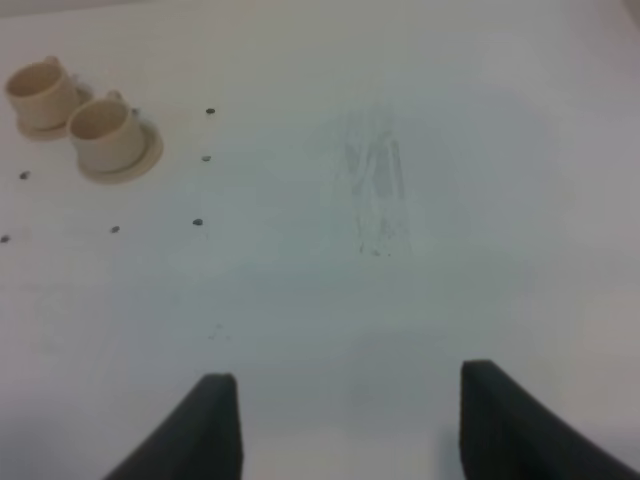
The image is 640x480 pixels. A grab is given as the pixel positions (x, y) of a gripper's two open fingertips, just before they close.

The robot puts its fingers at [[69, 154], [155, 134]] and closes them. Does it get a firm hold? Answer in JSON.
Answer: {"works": true}

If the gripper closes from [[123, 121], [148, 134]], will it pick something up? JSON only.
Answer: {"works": false, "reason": "too_narrow"}

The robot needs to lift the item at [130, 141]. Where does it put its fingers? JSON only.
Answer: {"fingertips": [[67, 162], [153, 127]]}

